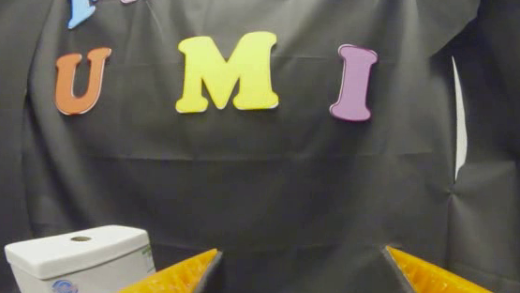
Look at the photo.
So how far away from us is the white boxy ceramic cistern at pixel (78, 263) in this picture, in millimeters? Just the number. 455
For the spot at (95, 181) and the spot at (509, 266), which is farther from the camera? spot at (95, 181)
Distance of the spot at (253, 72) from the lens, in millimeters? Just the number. 1062
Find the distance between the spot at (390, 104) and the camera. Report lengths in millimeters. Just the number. 999
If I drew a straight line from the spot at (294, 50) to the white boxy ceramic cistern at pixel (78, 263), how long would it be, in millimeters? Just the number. 999
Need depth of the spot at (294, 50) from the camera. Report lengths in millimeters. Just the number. 1045
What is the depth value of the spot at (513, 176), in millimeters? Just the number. 548
